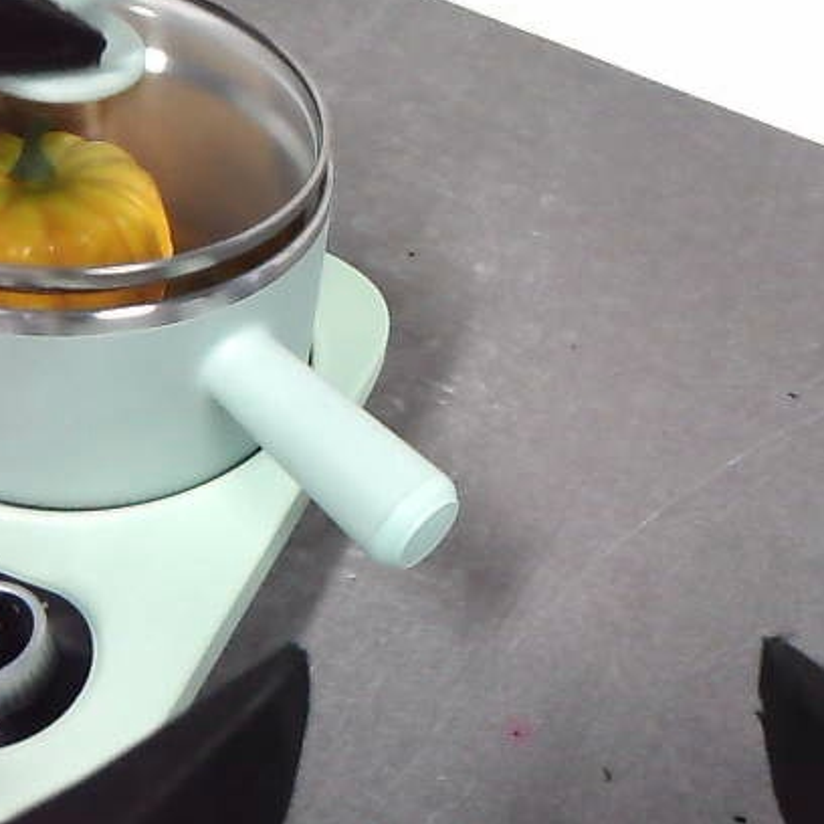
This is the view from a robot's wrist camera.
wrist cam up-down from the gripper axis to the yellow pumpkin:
Up 4.1 cm.
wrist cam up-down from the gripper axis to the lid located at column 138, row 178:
Up 4.5 cm.
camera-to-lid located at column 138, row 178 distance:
32.8 cm.
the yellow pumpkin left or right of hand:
Left.
